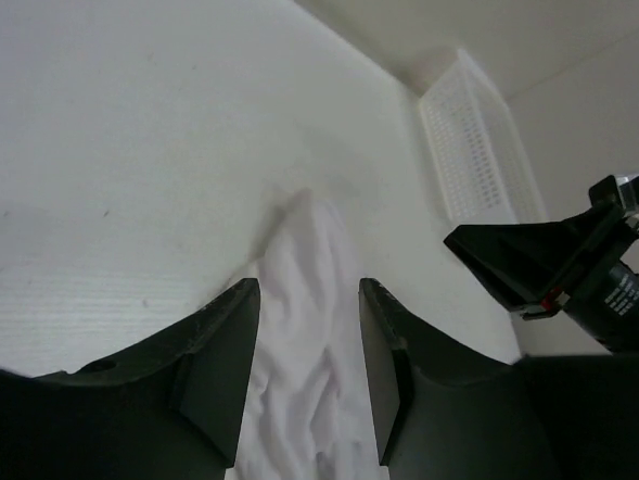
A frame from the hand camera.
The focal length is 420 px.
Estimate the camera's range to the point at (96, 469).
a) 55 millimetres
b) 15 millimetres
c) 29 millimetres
a)

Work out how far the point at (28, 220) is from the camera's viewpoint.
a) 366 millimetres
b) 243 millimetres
b)

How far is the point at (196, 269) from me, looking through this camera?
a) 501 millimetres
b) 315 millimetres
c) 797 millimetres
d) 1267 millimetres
b)

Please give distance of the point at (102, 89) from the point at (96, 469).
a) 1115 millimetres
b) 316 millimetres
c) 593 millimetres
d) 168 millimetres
b)

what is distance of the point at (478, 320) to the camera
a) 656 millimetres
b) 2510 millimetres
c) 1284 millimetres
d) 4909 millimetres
a)

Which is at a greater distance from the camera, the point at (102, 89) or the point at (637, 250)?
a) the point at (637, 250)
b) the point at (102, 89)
a)

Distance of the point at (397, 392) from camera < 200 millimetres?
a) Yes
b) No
a)

